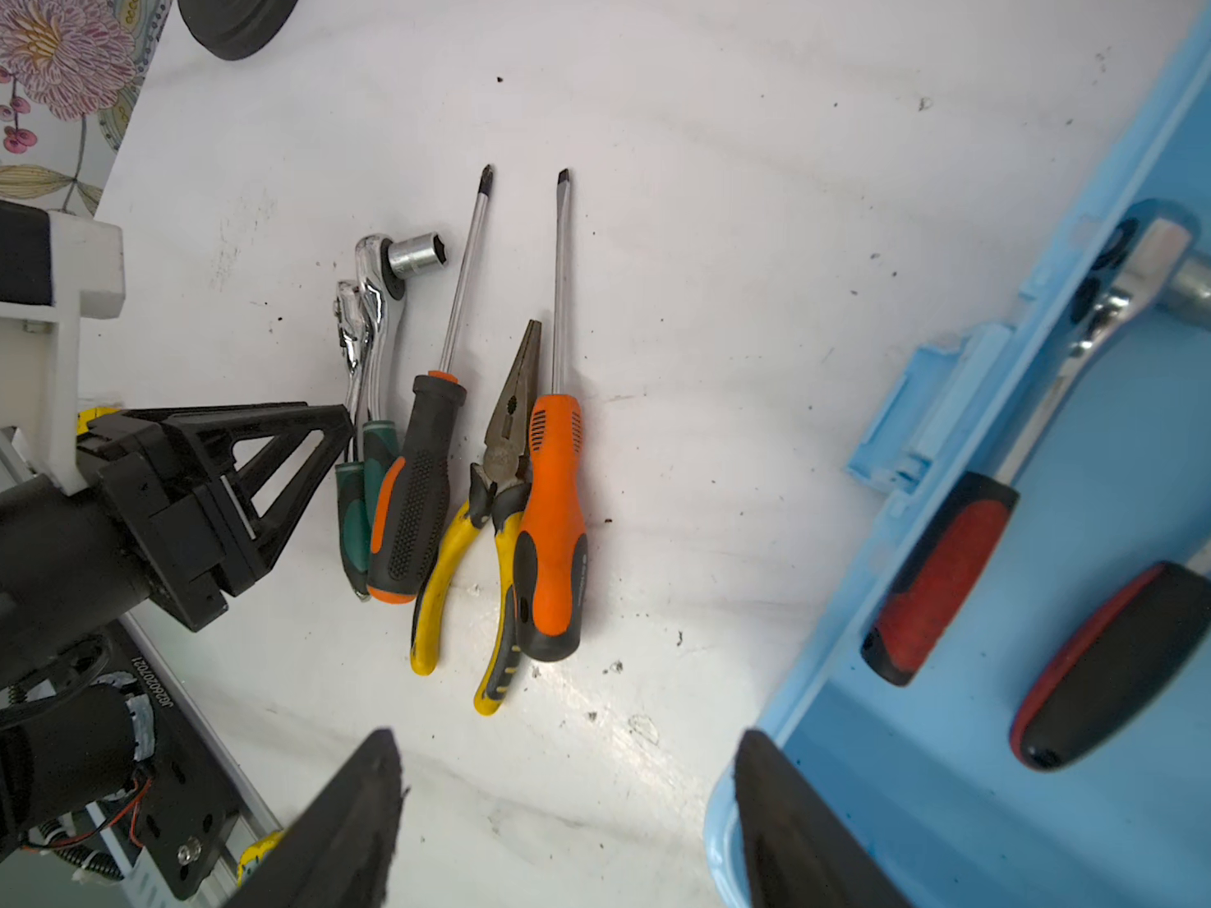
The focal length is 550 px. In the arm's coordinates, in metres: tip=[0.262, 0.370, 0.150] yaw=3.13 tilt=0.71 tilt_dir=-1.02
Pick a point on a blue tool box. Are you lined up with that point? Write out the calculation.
Blue tool box: at (1183, 854)
Going straight down, the gripper lands at: (700, 627)
Gap right in the picture ≈ 0.135 m
Gap up in the picture ≈ -0.049 m
Picture right, in the arm's axes = (cos(yaw), sin(yaw)) = (cos(3.13), sin(3.13)) = (-1.000, 0.012)
Picture up, in the arm's axes = (-sin(yaw), cos(yaw)) = (-0.012, -1.000)
Move = gap right * picture right + gap up * picture up = 0.135 * (-1.000, 0.012) + (-0.049) * (-0.012, -1.000) = (-0.134, 0.051) m
Target = tip + move = (0.262, 0.370) + (-0.134, 0.051) = (0.128, 0.421) m
Length of the move = sqrt((-0.134)^2 + 0.051^2) = 0.143 m
Lined up (within 0.02 m)? 0.143 >= 0.02, so no
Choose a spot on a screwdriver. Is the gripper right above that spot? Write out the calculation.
Screwdriver: at (416, 487)
Going straight down, the gripper lands at: (700, 627)
Gap right in the picture ≈ -0.115 m
Gap up in the picture ≈ 0.054 m
Picture right, in the arm's axes = (cos(yaw), sin(yaw)) = (cos(3.13), sin(3.13)) = (-1.000, 0.012)
Picture up, in the arm's axes = (-sin(yaw), cos(yaw)) = (-0.012, -1.000)
Move = gap right * picture right + gap up * picture up = -0.115 * (-1.000, 0.012) + 0.054 * (-0.012, -1.000) = (0.114, -0.055) m
Target = tip + move = (0.262, 0.370) + (0.114, -0.055) = (0.376, 0.315) m
Length of the move = sqrt(0.114^2 + (-0.055)^2) = 0.127 m
Lined up (within 0.02 m)? 0.127 >= 0.02, so no
